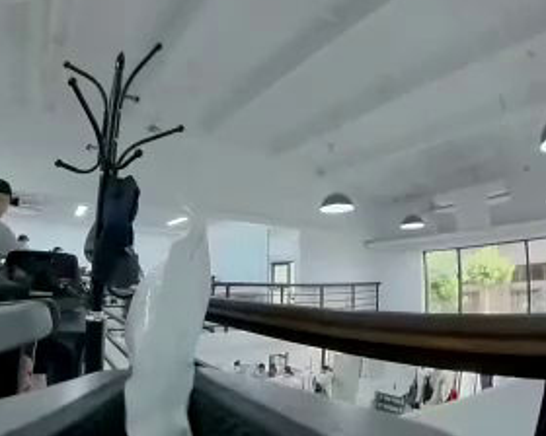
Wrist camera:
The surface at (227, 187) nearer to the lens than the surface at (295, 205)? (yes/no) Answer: Yes
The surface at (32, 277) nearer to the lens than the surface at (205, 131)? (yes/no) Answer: Yes
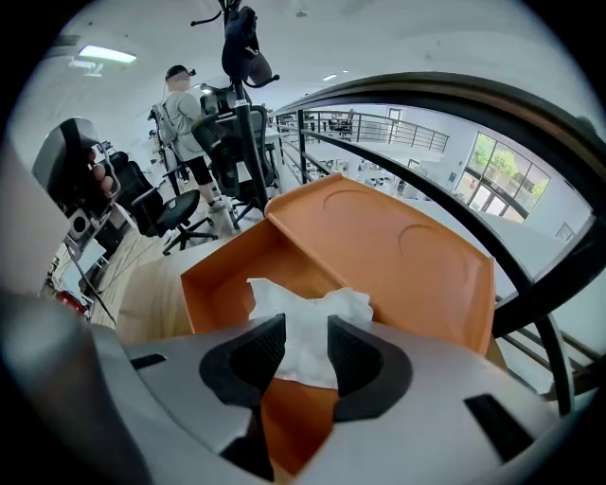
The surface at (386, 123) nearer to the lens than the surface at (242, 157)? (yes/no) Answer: No
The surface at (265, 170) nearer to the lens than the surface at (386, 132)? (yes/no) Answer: Yes
